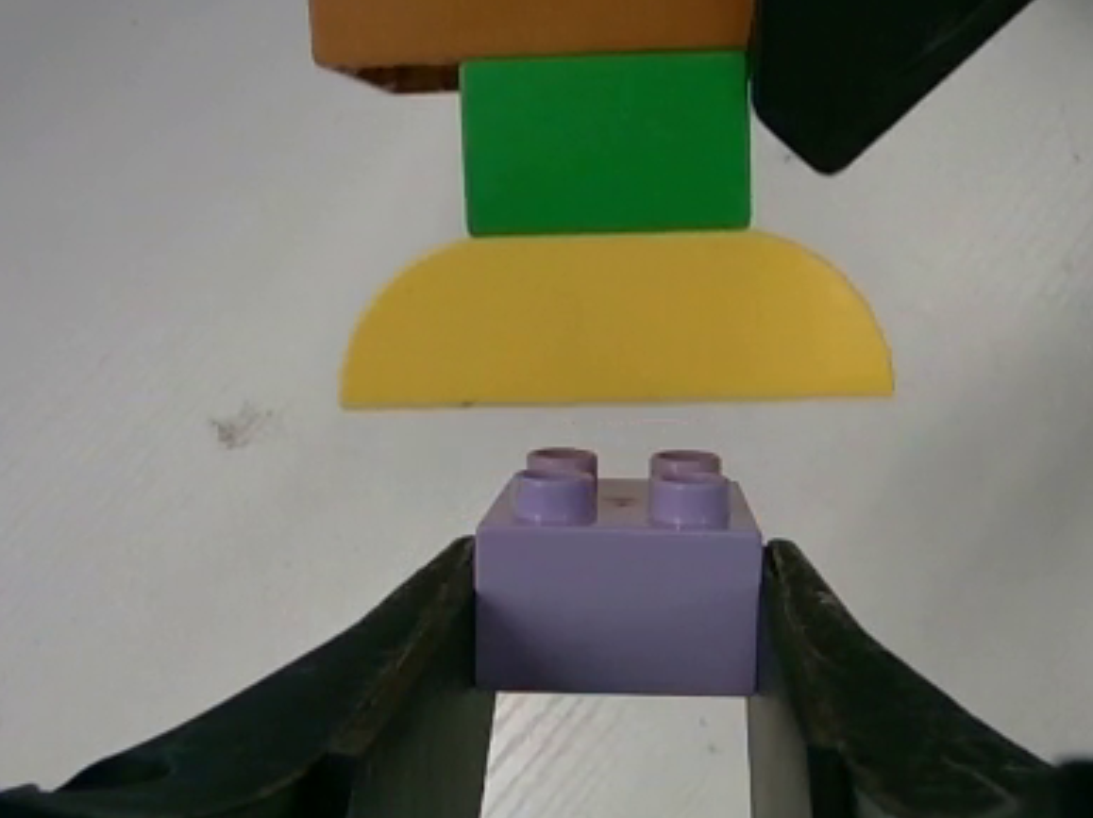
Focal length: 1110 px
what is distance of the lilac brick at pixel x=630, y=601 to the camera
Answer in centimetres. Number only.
12.0
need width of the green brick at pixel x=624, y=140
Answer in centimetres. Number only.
1.9
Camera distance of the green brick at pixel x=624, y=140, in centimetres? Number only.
12.0
